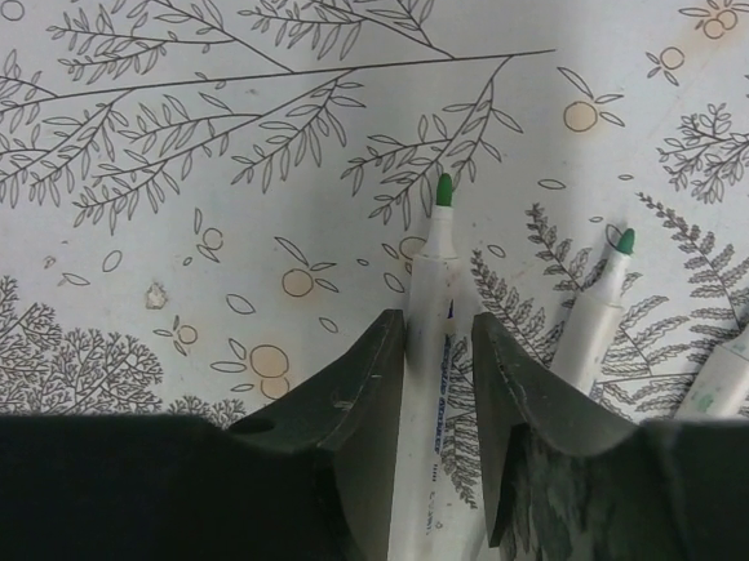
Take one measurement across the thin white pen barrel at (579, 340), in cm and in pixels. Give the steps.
Real span ≈ 1.2 cm
Endpoints: (563, 333), (606, 351)
Apparent span = √((606 - 563)² + (351 - 333)²) = 47 px
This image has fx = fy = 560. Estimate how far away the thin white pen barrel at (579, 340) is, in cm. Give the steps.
Depth = focal length × real span / apparent span = 560 × 1.2 / 47 = 14.3 cm
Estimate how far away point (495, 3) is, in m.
0.145
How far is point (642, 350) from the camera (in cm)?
15.2
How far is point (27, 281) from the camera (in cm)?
15.8
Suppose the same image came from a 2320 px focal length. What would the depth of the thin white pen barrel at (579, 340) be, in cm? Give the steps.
Depth = focal length × real span / apparent span = 2320 × 1.2 / 47 = 59.2 cm
